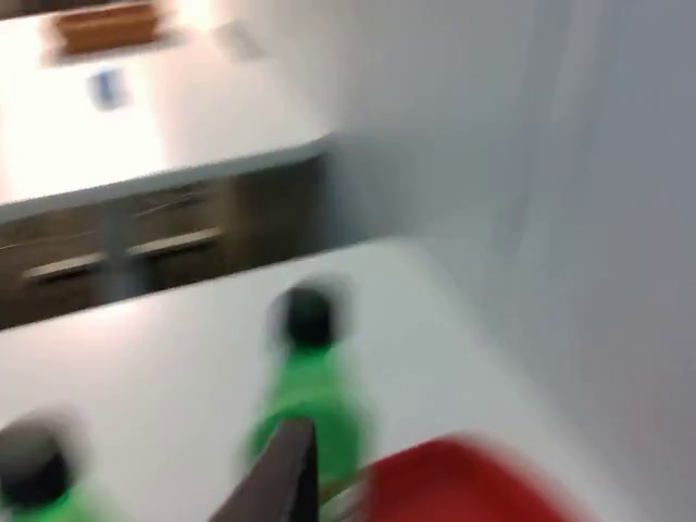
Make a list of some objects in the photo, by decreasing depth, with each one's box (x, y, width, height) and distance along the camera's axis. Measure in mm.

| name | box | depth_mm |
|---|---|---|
| brown basket | [53, 2, 106, 52] | 1605 |
| small blue object | [94, 70, 26, 39] | 1276 |
| red tray | [368, 439, 209, 83] | 498 |

